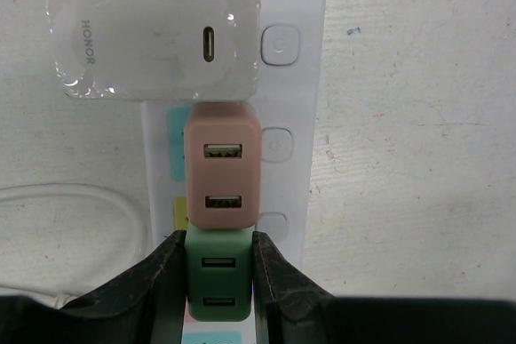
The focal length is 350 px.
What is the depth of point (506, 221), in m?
0.215
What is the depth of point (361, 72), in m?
0.178
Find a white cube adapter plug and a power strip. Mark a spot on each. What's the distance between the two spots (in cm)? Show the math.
White cube adapter plug: pixel (138, 42), depth ≈ 9.0 cm
Power strip: pixel (285, 100), depth ≈ 15.3 cm
Offset across the image ≈ 4.7 cm
Depth offset = 15.3 - 9.0 = 6.3 cm
Straight-line distance = √(offset across the image² + depth offset²) = √(4.7² + 6.3²) = 7.9 cm
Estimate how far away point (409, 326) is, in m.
0.033
